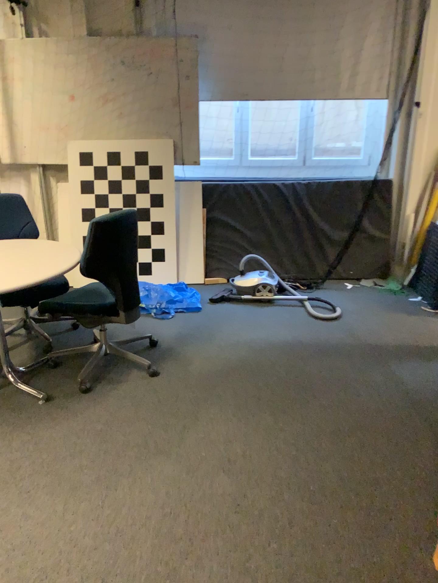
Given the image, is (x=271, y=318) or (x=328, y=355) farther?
(x=271, y=318)

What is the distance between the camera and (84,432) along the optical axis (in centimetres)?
234

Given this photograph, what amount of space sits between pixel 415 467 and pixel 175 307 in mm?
2116

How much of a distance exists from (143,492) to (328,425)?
3.12ft

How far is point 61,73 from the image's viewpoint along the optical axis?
4090 millimetres

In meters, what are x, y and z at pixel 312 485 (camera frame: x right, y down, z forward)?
(0.39, 0.83, 2.01)

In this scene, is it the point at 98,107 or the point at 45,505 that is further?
the point at 98,107

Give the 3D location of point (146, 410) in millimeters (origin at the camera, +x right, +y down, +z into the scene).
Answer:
(-376, 653, 2525)

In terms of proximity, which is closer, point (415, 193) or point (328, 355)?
point (328, 355)

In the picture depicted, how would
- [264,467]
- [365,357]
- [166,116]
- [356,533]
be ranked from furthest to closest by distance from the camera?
[166,116]
[365,357]
[264,467]
[356,533]

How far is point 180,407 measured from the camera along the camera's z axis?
2.55 metres

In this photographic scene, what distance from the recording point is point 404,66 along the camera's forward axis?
12.9 feet

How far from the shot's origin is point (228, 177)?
14.7 feet

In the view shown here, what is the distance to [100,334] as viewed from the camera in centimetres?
305

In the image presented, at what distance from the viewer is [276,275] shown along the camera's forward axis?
14.4 ft

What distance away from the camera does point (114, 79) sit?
4066mm

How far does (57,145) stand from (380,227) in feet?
9.75

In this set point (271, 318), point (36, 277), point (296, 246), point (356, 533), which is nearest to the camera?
point (356, 533)

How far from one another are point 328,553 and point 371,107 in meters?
3.99

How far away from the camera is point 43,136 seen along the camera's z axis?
14.1 ft

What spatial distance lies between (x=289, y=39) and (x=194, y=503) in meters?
3.62

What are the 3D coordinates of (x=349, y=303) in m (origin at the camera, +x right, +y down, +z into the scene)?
(1.06, 0.14, 3.90)

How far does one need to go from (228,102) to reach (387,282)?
7.32 ft
